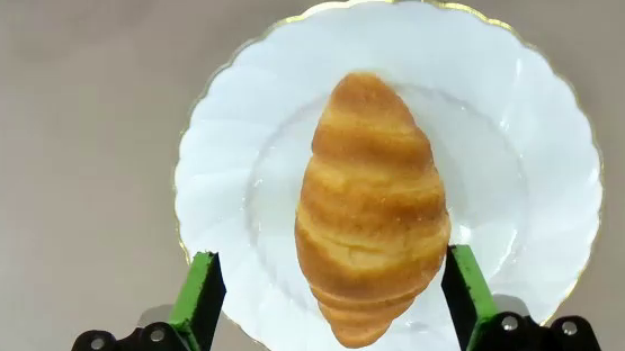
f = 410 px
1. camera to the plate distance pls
16.4 cm
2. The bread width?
6.4 cm
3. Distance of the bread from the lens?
15.3 cm
